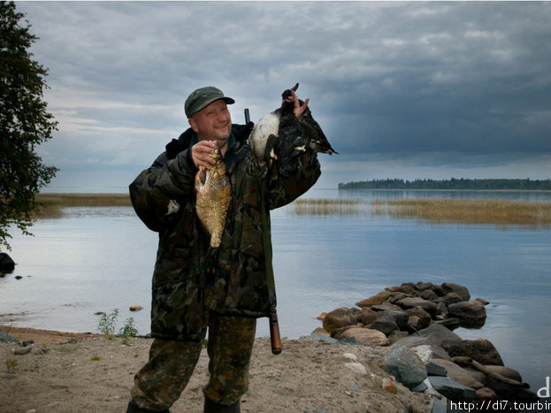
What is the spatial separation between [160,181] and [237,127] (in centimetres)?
78

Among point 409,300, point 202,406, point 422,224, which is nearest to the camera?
point 202,406

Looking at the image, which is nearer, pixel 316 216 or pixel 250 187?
pixel 250 187

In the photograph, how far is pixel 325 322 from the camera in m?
15.4

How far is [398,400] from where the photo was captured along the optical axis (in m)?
7.28

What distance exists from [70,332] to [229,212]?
13106mm

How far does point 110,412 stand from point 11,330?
9.98m

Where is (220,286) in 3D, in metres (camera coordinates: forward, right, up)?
(3.89, -0.37, -0.54)

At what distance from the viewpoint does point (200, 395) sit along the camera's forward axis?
6.72 m

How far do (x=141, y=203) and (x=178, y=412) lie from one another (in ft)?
10.6

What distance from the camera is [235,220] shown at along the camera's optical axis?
3.94 metres

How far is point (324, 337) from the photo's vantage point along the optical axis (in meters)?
10.0

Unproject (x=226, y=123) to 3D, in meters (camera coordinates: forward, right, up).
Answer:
(3.95, -0.34, 0.58)

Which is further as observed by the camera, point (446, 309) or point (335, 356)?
point (446, 309)

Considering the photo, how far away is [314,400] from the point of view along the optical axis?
6668 mm

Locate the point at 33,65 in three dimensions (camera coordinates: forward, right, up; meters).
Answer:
(19.24, -8.17, 4.77)

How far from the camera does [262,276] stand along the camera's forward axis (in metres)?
3.93

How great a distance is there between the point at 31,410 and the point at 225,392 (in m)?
3.13

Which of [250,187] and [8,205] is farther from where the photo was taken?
[8,205]

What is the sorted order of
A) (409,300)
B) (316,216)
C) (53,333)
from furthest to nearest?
(316,216)
(409,300)
(53,333)

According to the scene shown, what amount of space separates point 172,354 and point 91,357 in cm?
435

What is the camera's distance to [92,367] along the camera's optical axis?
7.46 meters

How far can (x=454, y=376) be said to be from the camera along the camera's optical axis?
9.92m
